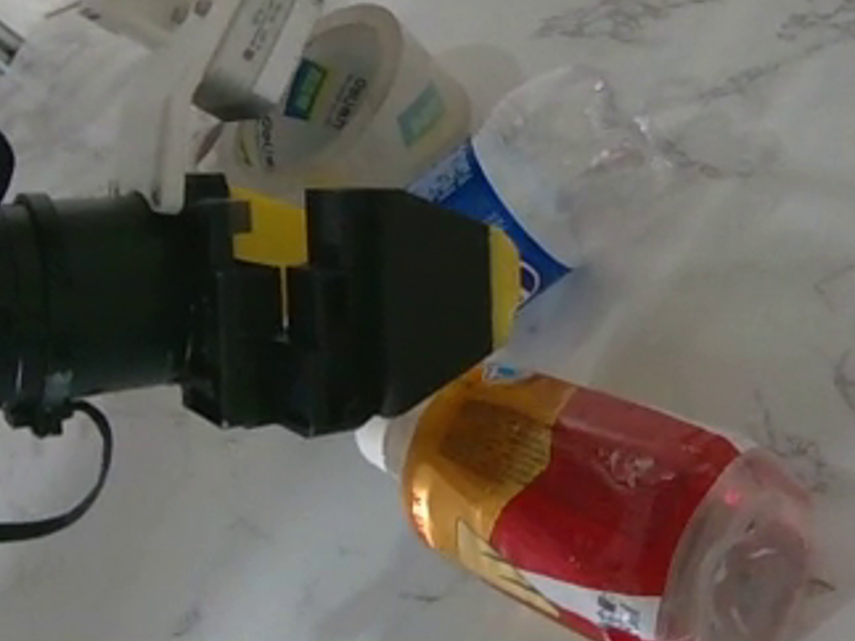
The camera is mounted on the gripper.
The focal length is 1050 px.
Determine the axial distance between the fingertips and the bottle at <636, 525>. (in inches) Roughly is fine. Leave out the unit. 4
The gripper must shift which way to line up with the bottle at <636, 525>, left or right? right
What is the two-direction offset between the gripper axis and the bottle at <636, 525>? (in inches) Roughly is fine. right by 2, then down by 4
